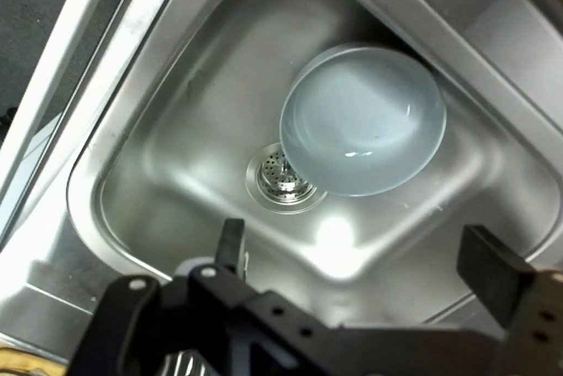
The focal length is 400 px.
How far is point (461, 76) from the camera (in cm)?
32.6
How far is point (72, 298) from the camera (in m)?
0.543
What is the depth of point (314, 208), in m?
0.606
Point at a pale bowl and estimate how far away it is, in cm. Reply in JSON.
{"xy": [360, 120], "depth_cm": 50.1}
